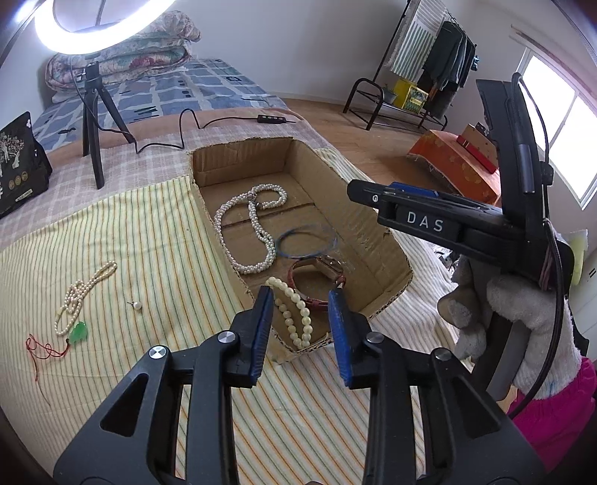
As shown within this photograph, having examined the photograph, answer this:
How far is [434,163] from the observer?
134.2 cm

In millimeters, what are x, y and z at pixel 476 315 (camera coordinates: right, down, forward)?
(115, 52, 110)

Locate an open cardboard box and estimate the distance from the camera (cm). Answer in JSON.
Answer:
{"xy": [377, 238], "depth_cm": 26.8}

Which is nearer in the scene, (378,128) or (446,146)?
(446,146)

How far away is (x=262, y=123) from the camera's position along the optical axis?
49.0 centimetres

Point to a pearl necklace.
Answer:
(246, 231)

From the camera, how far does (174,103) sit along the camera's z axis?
1.679 feet

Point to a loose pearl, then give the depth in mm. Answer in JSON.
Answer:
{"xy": [137, 306], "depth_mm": 174}

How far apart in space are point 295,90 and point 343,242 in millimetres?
1803

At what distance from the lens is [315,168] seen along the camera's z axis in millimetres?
318

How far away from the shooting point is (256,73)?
135.5 centimetres

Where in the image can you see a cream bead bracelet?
[295, 317]

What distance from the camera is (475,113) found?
1.939 metres

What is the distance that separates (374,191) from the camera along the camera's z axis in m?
0.163

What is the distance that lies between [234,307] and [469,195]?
1.573m

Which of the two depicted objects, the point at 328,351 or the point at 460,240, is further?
the point at 328,351

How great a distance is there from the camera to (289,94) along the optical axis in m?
1.643

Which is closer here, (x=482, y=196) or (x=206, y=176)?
(x=206, y=176)

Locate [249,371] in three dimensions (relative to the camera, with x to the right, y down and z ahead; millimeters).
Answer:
(-15, 42, 61)

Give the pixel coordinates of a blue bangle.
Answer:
(306, 242)

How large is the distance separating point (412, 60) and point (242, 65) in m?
1.383

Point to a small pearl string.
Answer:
[82,291]

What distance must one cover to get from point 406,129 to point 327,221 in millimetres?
2408
